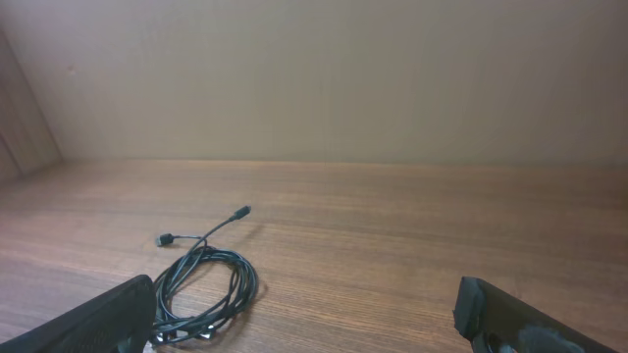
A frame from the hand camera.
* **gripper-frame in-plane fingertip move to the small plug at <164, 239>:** left: 211 mm and down: 200 mm
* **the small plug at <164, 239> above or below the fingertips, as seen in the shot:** above
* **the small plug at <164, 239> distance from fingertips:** 418 mm
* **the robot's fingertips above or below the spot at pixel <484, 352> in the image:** above
